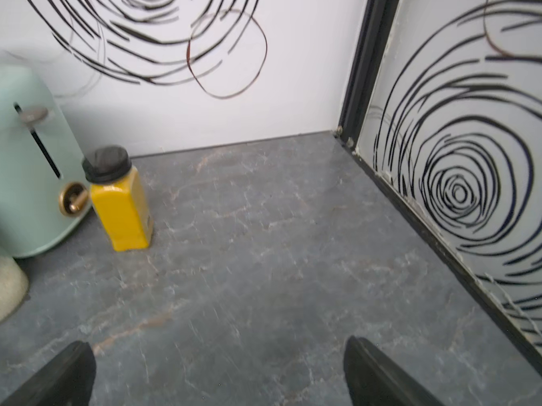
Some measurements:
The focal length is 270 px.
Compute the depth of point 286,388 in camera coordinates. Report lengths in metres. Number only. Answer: 0.210
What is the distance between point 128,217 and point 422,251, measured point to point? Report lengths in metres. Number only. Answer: 0.306
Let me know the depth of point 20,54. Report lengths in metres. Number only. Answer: 0.320
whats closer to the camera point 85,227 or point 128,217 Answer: point 128,217
